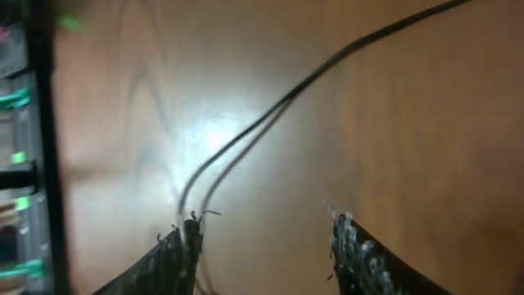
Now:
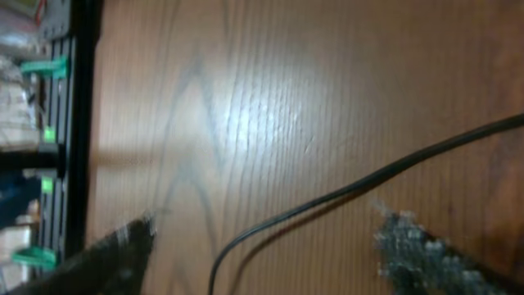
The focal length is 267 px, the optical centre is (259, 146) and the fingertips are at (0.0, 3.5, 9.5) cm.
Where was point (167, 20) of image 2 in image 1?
[112, 44]
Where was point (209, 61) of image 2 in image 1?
[150, 65]
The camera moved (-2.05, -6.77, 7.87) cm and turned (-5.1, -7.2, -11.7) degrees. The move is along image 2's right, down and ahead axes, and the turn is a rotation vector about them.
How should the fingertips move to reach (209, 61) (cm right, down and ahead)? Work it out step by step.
In image 1: (150, 65)
Lens distortion: small
Without the rotation = (150, 65) rotated by (5.1, 7.2, 11.7) degrees = (205, 25)
Parallax in y = 25 - 61 = -36 px
Pixels from centre = 25 - 146 = -121 px
Depth = (focal length * move down - pixels from centre * move ahead) / parallax = (267 * (-6.77) - (-121) * 7.87) / (-36) = (-1807.59 - (-952.27)) / (-36) = -855.32 / (-36) = 23.8 cm
Right of the camera = (x - centre x) * depth / focal length = (209 - 259) * 23.8 / 267 = -4.5 cm
Down from the camera = (y - centre y) * depth / focal length = (61 - 146) * 23.8 / 267 = -7.6 cm
From the fingertips = (right, down, depth) - fingertips = (-4.5, -7.6, 23.8) - (0.0, 3.5, 9.5) = (-4.5, -11.1, 14.3) cm
Would the fingertips close on that exact spot? no
